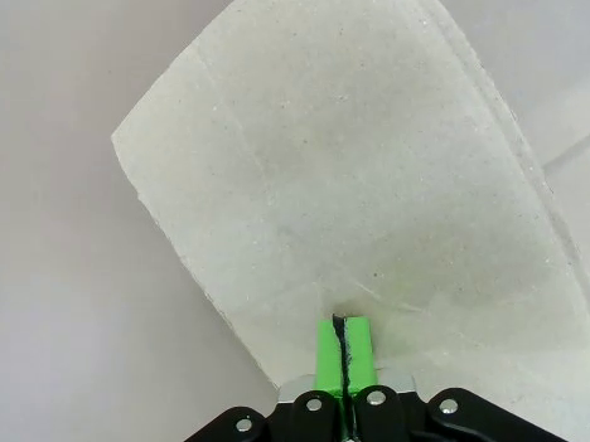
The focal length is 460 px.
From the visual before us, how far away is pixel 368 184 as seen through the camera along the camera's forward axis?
12.9 cm

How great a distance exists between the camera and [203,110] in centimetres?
14.5

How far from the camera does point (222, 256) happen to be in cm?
16.6

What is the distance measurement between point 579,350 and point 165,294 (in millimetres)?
206

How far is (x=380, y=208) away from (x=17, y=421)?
1.126ft

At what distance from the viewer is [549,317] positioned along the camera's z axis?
120 millimetres

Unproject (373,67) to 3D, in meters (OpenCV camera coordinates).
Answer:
(0.021, -0.041, 0.115)

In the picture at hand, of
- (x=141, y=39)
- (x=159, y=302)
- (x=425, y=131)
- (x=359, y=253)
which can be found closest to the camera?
(x=425, y=131)

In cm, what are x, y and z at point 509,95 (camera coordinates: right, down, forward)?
(10.3, -6.1, 19.8)

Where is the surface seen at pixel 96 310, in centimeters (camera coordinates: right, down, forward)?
(-12.1, 5.5, 25.8)

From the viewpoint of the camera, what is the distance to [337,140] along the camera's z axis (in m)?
0.13

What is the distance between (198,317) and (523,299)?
0.18 meters

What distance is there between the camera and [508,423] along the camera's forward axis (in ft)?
0.28

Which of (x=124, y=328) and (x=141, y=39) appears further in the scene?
(x=124, y=328)

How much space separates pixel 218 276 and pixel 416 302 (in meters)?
0.07

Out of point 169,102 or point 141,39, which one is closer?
point 169,102

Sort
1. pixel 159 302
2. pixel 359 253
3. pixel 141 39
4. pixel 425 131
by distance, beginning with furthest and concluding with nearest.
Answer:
pixel 159 302, pixel 141 39, pixel 359 253, pixel 425 131

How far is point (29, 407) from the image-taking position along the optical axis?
0.29 meters

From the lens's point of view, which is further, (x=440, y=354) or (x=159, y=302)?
(x=159, y=302)

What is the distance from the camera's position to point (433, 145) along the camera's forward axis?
0.382ft

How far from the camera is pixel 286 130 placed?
0.441 feet

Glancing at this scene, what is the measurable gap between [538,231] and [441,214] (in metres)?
0.03

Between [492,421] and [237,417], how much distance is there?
0.06 meters
